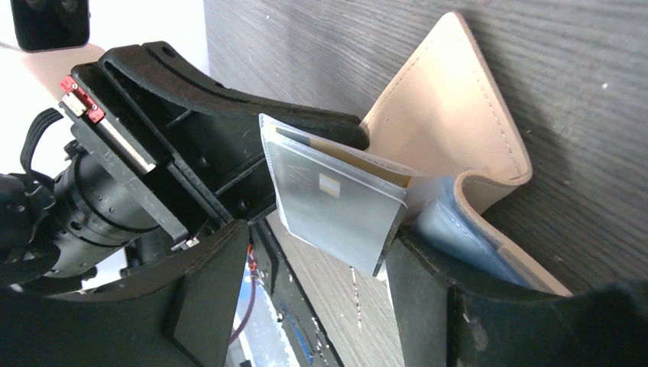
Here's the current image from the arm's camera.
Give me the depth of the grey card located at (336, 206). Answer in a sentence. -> The depth of the grey card located at (336, 206) is 12.0 cm.
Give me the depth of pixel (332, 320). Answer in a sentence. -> The depth of pixel (332, 320) is 27.1 cm.
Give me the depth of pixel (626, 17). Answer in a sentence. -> The depth of pixel (626, 17) is 7.4 cm.
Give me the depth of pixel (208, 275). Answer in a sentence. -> The depth of pixel (208, 275) is 9.8 cm.
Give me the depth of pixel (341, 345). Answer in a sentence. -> The depth of pixel (341, 345) is 26.3 cm.
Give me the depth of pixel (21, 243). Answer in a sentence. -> The depth of pixel (21, 243) is 16.1 cm.
